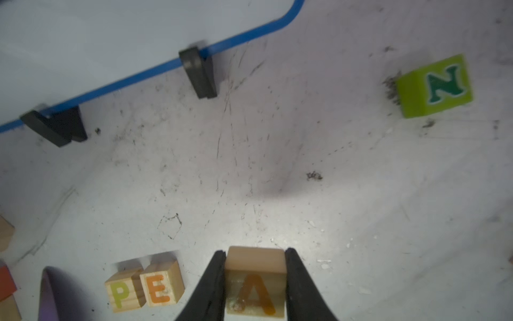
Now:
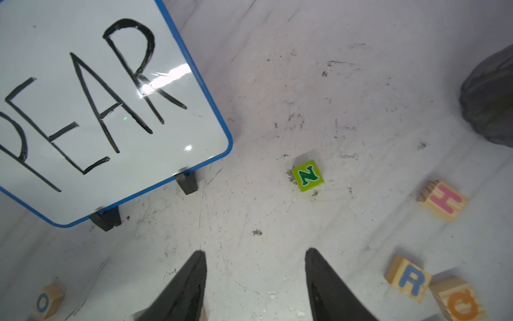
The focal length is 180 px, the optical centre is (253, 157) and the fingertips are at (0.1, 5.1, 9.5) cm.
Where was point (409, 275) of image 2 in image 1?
out of view
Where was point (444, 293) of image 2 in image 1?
out of view
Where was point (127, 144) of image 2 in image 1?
out of view
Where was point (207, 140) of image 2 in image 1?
out of view
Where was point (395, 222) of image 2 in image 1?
out of view
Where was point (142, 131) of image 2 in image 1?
out of view
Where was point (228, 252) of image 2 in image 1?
[262, 199]
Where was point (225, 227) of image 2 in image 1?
[260, 163]
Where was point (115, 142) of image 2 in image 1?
out of view
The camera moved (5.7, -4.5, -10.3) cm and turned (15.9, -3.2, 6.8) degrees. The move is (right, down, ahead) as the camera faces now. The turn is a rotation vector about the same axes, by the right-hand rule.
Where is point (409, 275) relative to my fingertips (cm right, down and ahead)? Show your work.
Match in image 1: out of view, so can't triangulate
Depth by eye ≈ 18.7 cm
Right of the camera ≈ 16.3 cm
Down from the camera ≈ 11.5 cm
Offset = (right, down, depth) - fingertips = (16.3, 11.5, 18.7) - (0.1, 5.1, 9.5) = (16.2, 6.4, 9.2) cm
Between the fingers? no
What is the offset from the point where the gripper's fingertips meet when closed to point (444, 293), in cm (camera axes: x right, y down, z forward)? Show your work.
Match in image 1: out of view, so can't triangulate
Depth by eye ≈ 17.9 cm
Right of the camera ≈ 19.1 cm
Down from the camera ≈ 12.6 cm
Offset = (right, down, depth) - fingertips = (19.1, 12.6, 17.9) - (0.1, 5.1, 9.5) = (19.0, 7.5, 8.4) cm
Between the fingers? no
